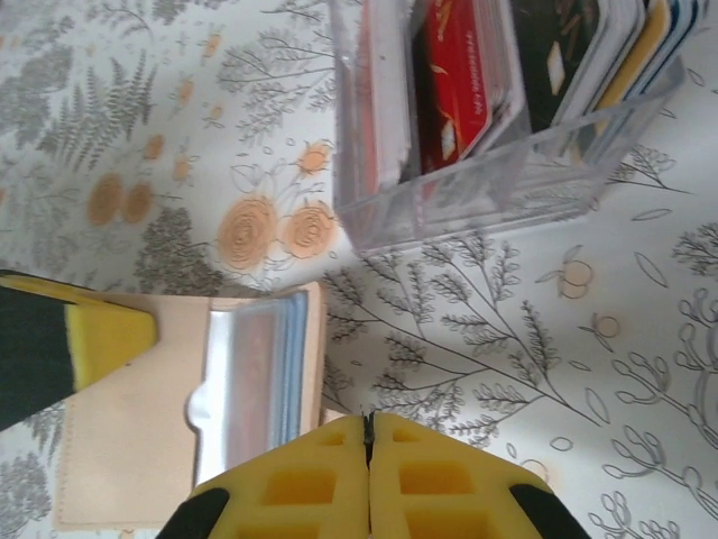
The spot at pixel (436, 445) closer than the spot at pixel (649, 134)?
yes

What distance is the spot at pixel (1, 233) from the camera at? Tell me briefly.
Looks like 0.380 meters.

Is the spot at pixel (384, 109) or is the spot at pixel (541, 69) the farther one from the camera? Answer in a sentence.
It's the spot at pixel (384, 109).

